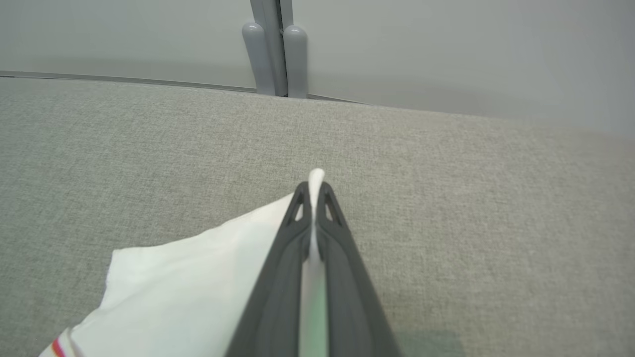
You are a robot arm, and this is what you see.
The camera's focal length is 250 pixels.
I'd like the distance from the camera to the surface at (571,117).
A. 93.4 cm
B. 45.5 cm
B. 45.5 cm
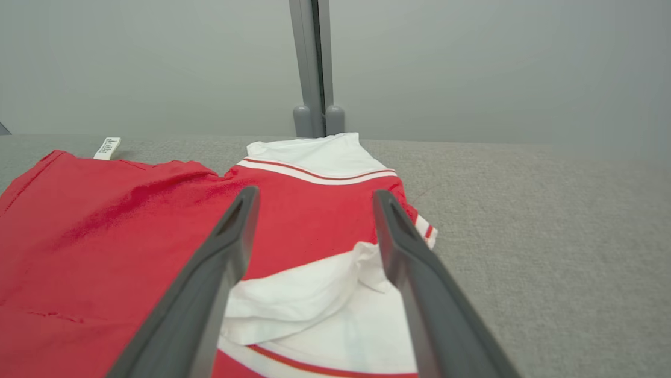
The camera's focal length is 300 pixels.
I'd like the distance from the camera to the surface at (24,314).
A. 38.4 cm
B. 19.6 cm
B. 19.6 cm
